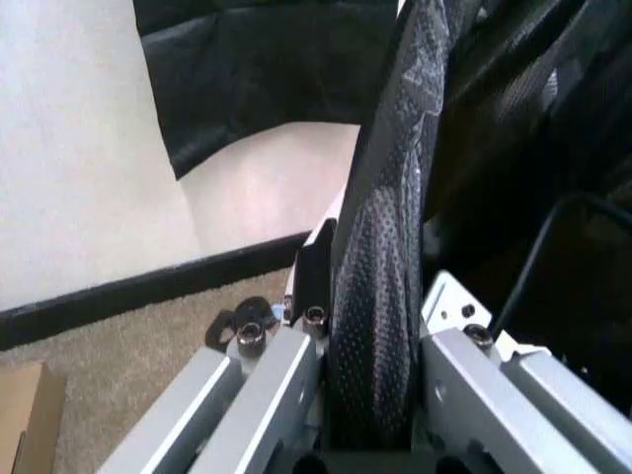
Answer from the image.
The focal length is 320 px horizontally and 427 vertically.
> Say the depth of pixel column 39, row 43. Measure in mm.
314
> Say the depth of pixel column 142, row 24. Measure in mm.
282
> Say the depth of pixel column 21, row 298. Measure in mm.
440
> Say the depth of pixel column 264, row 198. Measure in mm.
510
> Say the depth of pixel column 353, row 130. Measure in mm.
504
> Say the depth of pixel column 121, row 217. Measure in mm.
436
